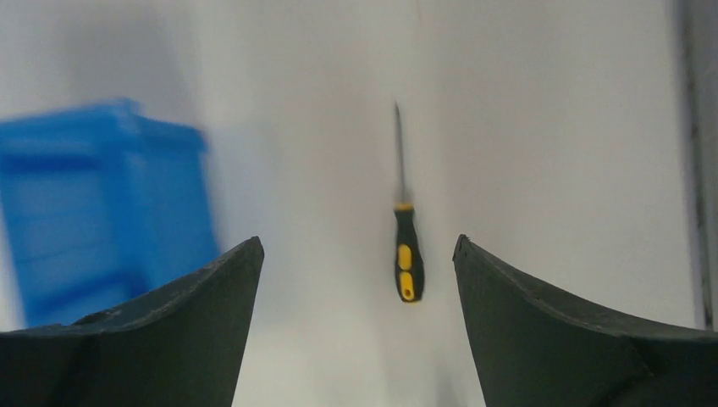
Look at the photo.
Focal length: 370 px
The gripper backs away from the thin metal shaft seen at [397, 114] by moving to the left.
Horizontal side of the fingertips where the screwdriver seen at [410, 263] appears: right
the on-screen vertical direction for getting the thin metal shaft seen at [397, 114] to the screwdriver seen at [410, 263] is down
